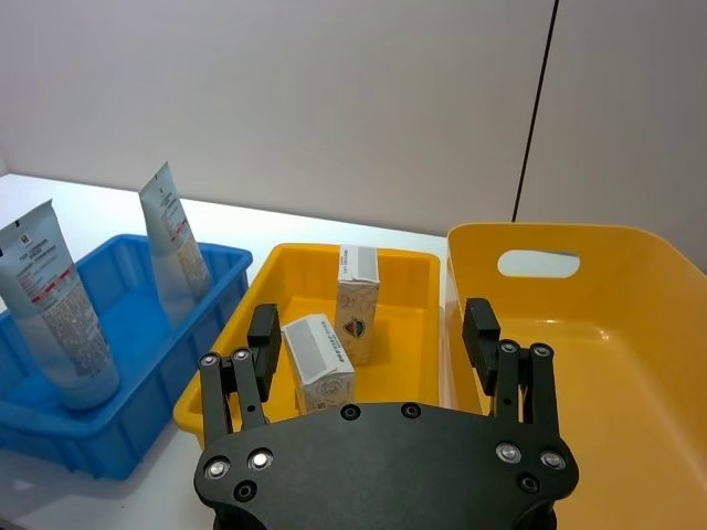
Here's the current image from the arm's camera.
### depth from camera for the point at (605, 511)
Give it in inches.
approximately 12.0 in

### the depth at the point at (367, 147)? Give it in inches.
approximately 23.1 in

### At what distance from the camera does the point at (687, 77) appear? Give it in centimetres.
approximately 44.7 cm

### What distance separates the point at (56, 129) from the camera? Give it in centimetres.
approximately 71.0 cm

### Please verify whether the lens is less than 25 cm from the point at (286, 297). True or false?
false

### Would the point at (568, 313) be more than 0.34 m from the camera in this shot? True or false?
true

